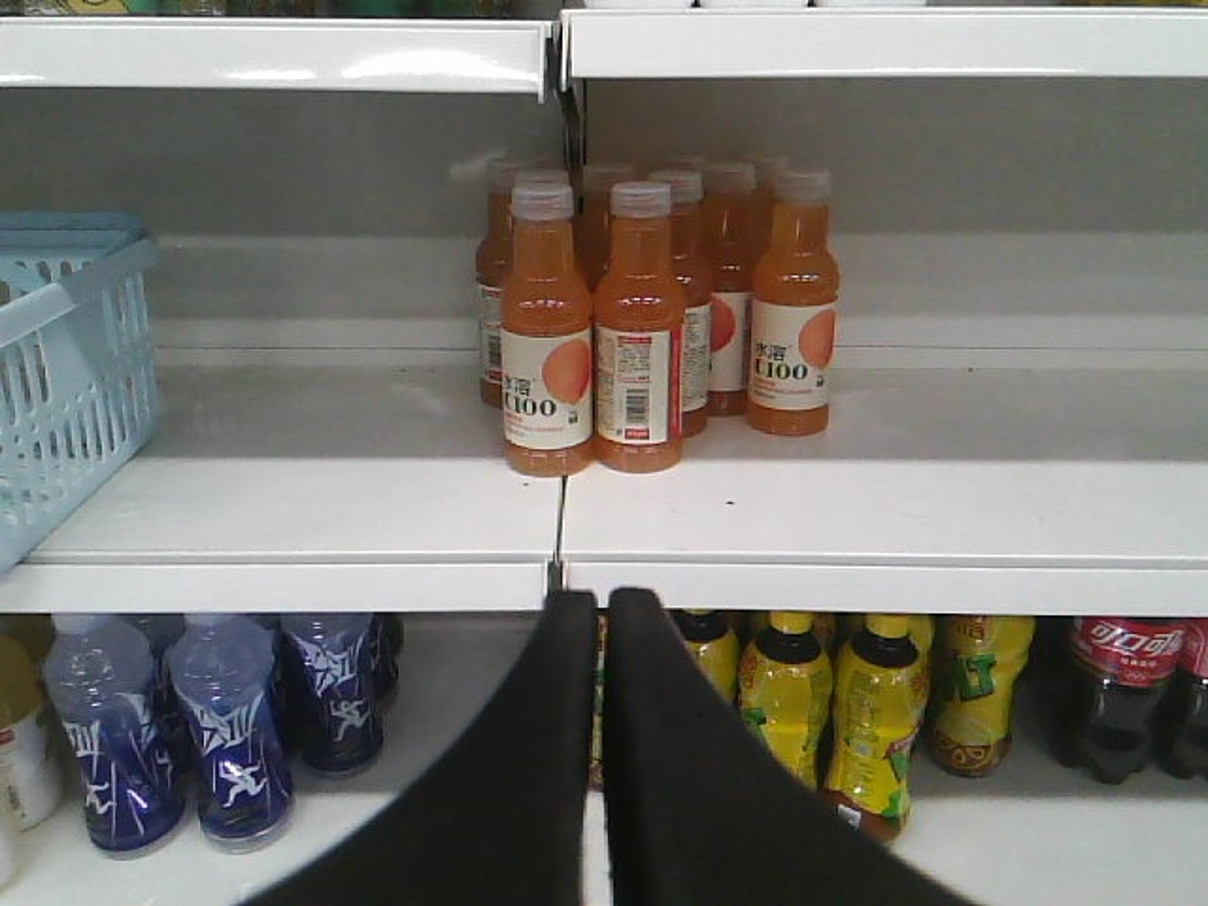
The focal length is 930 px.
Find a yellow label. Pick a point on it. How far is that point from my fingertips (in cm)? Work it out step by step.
Where the fingertips would meet: at (602, 657), depth ≈ 12.0 cm
Yellow label: at (878, 706), depth ≈ 67.2 cm
Ahead = object depth - fingertip depth = 67.2 - 12.0 = 55.2 cm
Right of the fingertips ≈ 19.8 cm
Down from the fingertips ≈ 17.3 cm
Distance = sqrt(ahead^2 + right^2 + down^2) = sqrt(55.2^2 + 19.8^2 + 17.3^2) = 61.1 cm
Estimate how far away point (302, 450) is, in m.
0.701
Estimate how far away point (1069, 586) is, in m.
0.556
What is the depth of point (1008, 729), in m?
0.786
